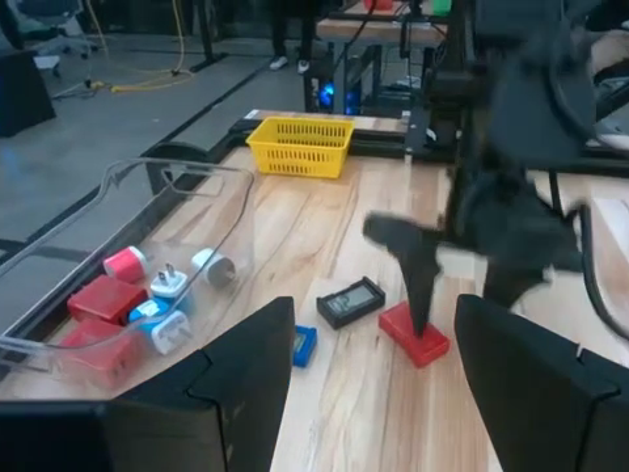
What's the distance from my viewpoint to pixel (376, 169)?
68.8 centimetres
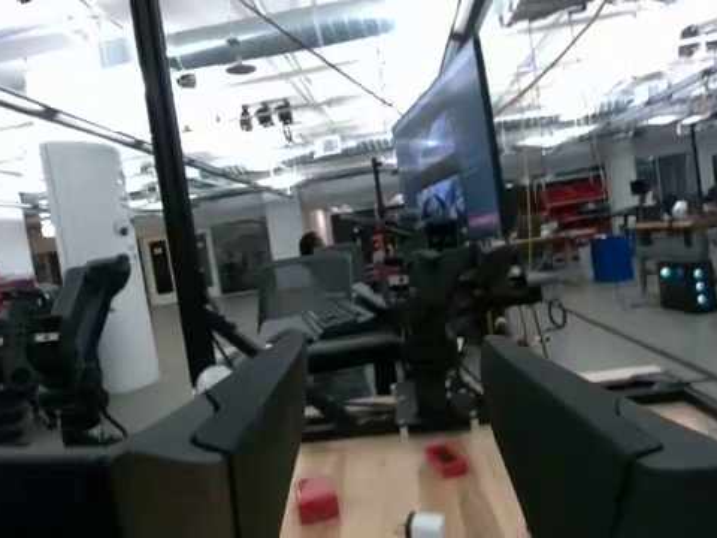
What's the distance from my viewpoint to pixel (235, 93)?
498.3 centimetres
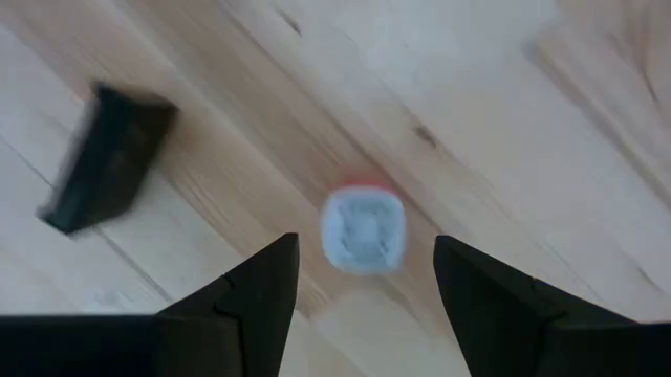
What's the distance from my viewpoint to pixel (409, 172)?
15.5 centimetres
